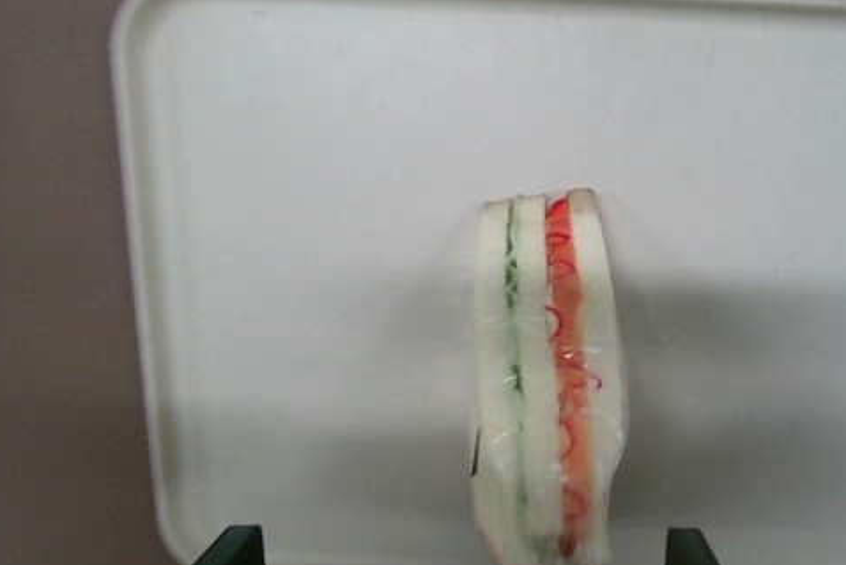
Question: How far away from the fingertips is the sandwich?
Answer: 7.9 centimetres

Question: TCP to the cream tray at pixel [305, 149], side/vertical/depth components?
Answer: 7.7 centimetres to the left / 10.0 centimetres up / 13.9 centimetres forward

